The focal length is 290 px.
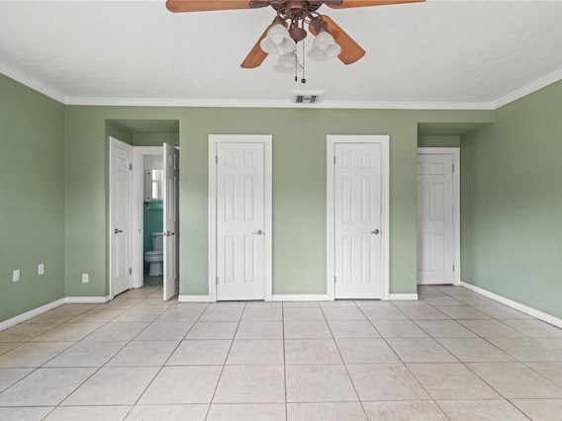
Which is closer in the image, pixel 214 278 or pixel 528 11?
pixel 528 11

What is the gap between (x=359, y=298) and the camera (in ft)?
12.4

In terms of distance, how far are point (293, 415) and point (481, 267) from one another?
144 inches

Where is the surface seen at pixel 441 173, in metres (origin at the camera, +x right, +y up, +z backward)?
(2.49, 0.57, -4.53)

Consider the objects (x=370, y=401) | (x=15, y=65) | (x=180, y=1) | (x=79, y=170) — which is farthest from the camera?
(x=79, y=170)

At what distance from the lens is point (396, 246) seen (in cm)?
378

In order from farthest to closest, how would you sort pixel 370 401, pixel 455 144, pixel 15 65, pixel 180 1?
pixel 455 144 > pixel 15 65 > pixel 370 401 > pixel 180 1

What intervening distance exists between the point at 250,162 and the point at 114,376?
2553mm

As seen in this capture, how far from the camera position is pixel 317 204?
3751mm

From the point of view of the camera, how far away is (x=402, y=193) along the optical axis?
12.4 feet

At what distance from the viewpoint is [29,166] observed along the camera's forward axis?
3.14 m

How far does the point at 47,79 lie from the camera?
3.16 meters

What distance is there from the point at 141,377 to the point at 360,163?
10.4 feet

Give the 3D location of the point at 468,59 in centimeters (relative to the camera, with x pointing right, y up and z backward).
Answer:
(172, 139, -268)

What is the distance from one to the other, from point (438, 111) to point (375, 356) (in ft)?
10.3

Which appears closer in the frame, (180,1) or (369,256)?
(180,1)

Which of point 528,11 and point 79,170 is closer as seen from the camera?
point 528,11

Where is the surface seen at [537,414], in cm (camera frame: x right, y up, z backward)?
(147, -117, -167)

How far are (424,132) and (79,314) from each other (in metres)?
5.02

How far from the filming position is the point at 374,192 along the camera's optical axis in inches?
149

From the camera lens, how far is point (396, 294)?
3772 mm

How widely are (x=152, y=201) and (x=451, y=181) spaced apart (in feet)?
16.9

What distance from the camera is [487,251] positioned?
396 cm
